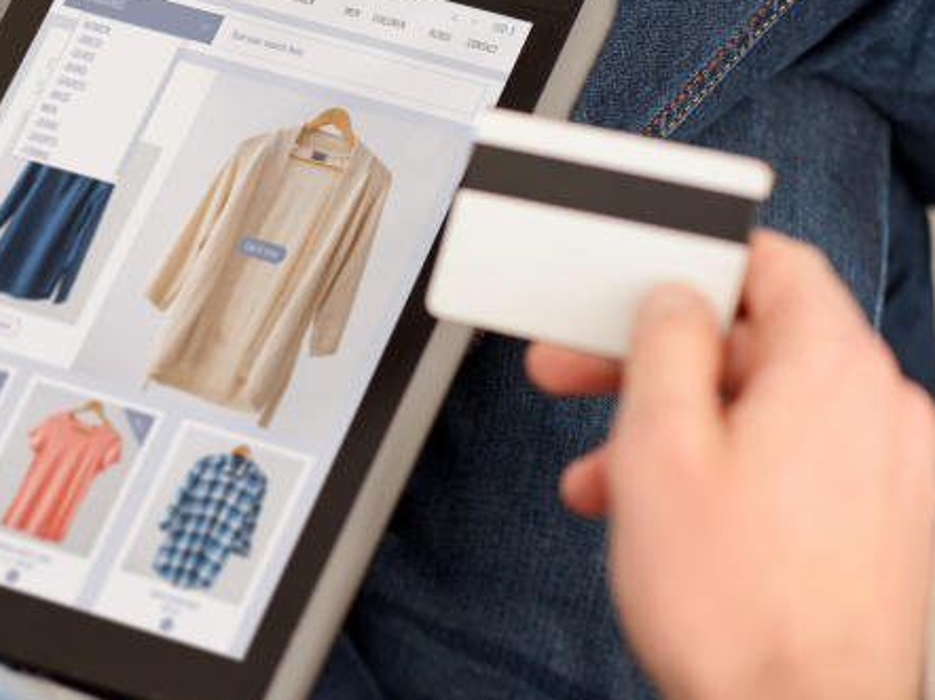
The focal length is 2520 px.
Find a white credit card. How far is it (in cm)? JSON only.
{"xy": [591, 229], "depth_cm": 60.9}
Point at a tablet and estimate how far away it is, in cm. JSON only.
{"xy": [159, 286], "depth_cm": 70.5}
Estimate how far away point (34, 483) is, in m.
0.683
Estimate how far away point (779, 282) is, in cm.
59.2
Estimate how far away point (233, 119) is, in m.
0.718
